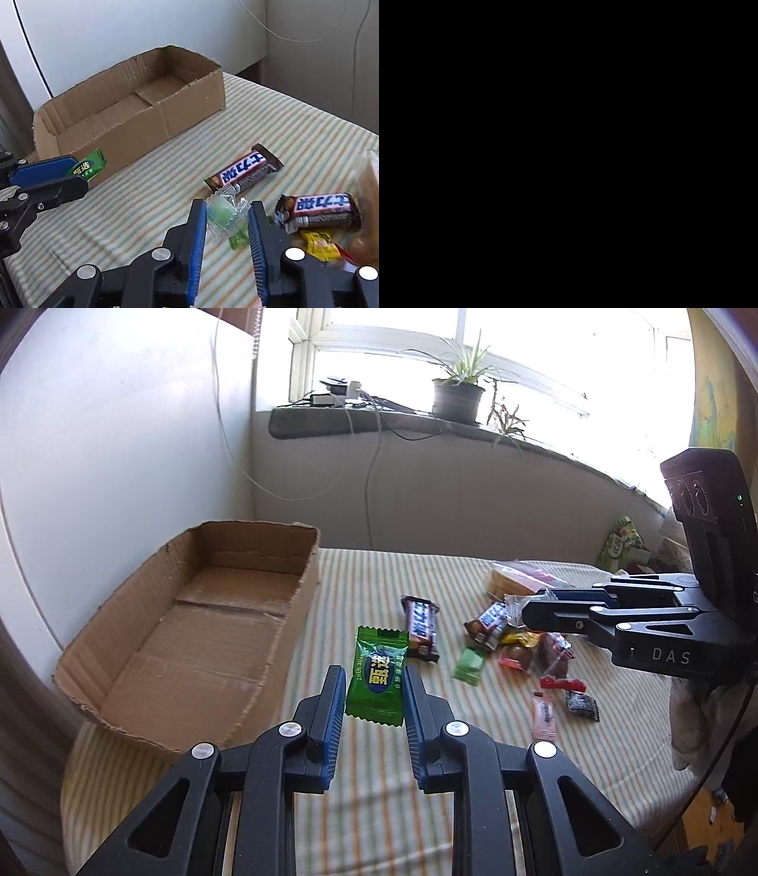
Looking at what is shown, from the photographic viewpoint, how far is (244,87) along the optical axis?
37.1 cm

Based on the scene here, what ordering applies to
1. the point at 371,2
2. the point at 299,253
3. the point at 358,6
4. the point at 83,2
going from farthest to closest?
the point at 358,6, the point at 371,2, the point at 83,2, the point at 299,253

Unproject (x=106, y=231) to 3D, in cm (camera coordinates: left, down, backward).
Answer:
(8.8, 8.0, -23.5)

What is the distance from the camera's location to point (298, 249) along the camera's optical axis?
0.076 m

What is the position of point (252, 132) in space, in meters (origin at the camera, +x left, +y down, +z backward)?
(-0.078, -0.026, -0.298)

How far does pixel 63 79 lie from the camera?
0.373m

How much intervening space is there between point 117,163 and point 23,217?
0.165m

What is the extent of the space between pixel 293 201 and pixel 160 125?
17.3 centimetres

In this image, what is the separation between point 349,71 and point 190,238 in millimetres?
640

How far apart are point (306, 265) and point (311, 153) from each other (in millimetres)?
217

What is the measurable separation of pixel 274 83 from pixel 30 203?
0.792 meters

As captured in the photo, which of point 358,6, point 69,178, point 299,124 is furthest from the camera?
point 358,6

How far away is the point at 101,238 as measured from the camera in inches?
9.07

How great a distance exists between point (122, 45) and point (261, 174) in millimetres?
352

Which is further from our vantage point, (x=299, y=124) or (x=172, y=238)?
(x=299, y=124)

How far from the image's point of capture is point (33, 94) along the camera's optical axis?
339mm

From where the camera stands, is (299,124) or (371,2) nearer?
(299,124)

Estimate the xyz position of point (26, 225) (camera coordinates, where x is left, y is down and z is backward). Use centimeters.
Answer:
(10.3, 4.4, -12.3)

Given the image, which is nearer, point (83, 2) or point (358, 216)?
point (358, 216)

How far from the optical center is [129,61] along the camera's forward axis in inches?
15.54

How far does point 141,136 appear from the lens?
0.927ft

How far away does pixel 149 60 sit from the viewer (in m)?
0.412

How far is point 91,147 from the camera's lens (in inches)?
9.67
